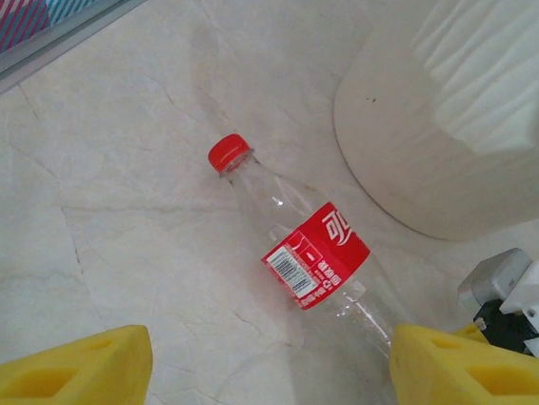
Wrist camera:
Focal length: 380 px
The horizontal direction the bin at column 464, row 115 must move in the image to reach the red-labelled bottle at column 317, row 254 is left.
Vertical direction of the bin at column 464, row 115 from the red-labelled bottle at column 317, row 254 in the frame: up
